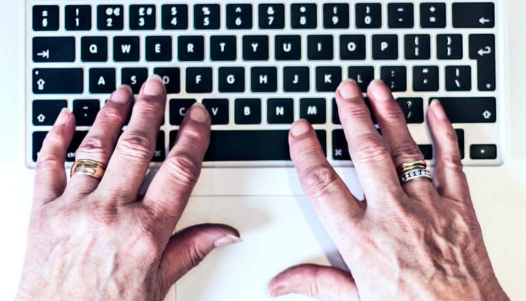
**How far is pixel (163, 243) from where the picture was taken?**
Somewhere near 45.0 centimeters.

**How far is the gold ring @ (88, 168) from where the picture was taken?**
Somewhere near 45.6 centimeters.

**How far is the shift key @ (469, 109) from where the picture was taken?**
Somewhere near 45.8 centimeters.

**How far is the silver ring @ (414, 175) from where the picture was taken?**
Somewhere near 45.3 centimeters.

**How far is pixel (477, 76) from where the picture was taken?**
Somewhere near 45.7 centimeters.

